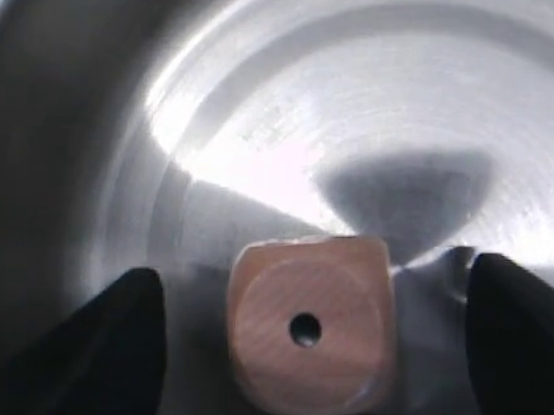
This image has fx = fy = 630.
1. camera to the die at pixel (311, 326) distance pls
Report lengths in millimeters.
105 mm
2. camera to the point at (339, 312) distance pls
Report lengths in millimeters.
103 mm
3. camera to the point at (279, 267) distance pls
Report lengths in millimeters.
106 mm
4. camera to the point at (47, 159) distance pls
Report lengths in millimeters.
127 mm
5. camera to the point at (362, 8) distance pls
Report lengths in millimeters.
133 mm
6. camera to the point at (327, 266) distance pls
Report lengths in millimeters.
104 mm
